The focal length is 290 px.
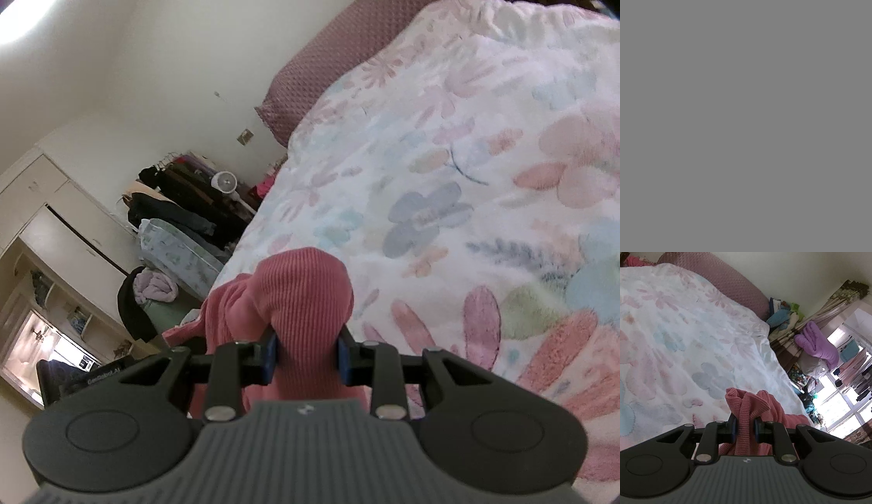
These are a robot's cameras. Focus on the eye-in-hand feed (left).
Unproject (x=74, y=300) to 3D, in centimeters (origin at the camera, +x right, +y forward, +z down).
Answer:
(-239.1, 228.2, 39.8)

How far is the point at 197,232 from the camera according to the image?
2.310m

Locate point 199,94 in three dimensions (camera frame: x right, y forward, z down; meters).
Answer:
(-0.990, 2.261, -1.553)

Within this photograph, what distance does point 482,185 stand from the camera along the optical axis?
378 millimetres

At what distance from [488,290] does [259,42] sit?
2464 mm

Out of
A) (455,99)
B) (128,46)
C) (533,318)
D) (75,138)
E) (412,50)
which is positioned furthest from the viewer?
(75,138)

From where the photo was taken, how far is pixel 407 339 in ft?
1.073

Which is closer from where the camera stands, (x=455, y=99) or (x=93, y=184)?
(x=455, y=99)

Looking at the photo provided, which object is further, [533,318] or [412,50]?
[412,50]

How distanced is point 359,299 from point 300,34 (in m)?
2.237

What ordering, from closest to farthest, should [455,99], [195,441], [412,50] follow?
[195,441] → [455,99] → [412,50]

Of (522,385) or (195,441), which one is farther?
(522,385)

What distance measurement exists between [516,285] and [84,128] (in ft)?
11.567

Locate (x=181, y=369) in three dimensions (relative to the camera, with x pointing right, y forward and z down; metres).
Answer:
(-0.037, 0.078, 0.033)

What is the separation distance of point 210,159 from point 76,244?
159.5 cm

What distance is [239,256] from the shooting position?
1.236m

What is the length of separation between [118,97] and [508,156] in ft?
11.139

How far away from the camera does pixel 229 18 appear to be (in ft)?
5.515

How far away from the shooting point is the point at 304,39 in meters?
1.774

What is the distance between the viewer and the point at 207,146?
2.667 meters

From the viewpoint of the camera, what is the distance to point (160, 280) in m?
2.057

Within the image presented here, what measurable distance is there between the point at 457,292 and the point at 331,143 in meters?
1.162

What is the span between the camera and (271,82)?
2.091 meters
